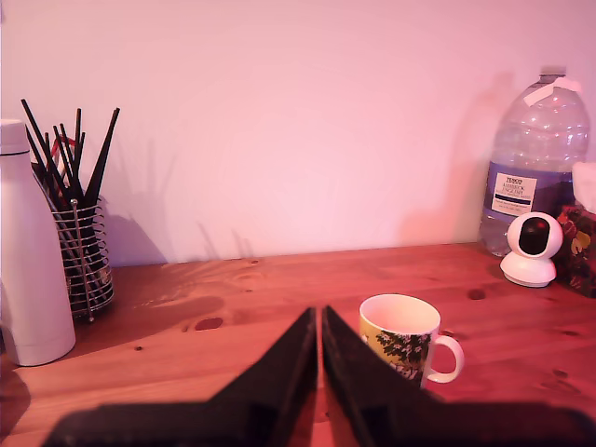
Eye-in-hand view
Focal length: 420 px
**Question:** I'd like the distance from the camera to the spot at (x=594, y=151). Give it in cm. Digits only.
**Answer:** 84.9

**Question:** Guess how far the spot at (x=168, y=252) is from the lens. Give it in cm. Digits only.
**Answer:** 76.3

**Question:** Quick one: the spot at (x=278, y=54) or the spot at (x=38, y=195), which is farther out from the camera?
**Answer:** spot at (x=278, y=54)

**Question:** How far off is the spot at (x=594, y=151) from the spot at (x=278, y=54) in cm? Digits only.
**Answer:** 65.7

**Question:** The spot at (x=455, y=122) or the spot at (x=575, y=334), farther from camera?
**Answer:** spot at (x=455, y=122)

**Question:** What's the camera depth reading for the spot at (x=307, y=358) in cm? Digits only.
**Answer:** 10.8

